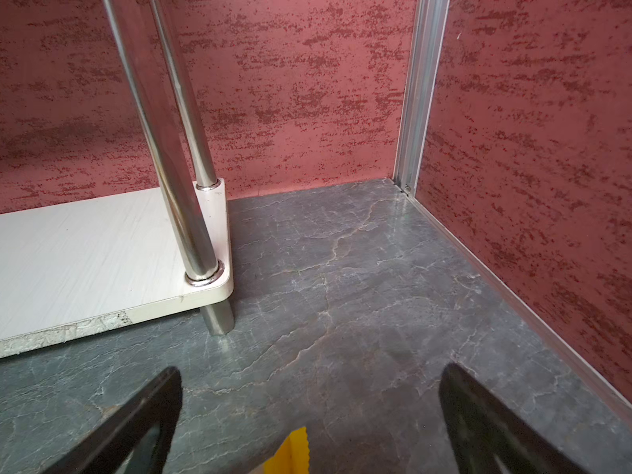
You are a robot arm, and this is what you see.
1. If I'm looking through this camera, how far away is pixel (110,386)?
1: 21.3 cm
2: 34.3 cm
1: 21.3 cm
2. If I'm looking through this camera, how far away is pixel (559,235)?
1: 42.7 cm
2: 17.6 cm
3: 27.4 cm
3: 27.4 cm
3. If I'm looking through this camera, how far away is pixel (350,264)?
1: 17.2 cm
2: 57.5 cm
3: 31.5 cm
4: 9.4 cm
3: 31.5 cm
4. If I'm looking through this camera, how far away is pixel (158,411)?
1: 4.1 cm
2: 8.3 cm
2: 8.3 cm
